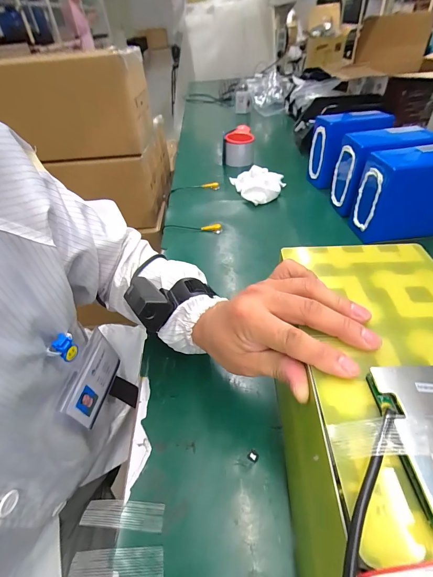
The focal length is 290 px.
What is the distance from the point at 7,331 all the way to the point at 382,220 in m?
0.566

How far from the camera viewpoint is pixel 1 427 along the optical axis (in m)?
0.241

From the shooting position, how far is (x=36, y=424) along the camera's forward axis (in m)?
0.278

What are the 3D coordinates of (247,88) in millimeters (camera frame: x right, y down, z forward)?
(149, -972, 1426)

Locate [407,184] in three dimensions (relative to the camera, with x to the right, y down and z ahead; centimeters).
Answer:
(30.2, -16.4, 46.3)

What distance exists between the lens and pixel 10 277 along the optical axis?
0.237 meters

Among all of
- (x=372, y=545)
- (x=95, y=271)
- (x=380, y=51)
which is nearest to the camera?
(x=372, y=545)

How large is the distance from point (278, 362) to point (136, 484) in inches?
7.41

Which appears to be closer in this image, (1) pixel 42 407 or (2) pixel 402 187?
(1) pixel 42 407

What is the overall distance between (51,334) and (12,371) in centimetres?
5.2

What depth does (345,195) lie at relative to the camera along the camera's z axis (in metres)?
0.601

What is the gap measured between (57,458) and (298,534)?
0.248 m

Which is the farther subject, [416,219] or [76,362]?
[416,219]

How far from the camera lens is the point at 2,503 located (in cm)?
26.0

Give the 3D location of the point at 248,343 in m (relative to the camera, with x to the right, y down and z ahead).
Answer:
(0.025, 0.043, 0.228)

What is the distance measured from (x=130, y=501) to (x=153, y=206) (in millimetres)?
765

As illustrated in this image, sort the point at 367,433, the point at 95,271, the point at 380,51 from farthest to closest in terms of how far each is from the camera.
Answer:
the point at 380,51
the point at 95,271
the point at 367,433

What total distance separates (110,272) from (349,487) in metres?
0.317

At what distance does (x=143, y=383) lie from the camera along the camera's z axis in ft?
1.175

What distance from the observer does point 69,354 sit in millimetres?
300

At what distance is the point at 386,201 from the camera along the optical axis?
1.622ft

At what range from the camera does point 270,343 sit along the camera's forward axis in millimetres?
211

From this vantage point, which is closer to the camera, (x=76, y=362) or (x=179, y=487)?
(x=179, y=487)
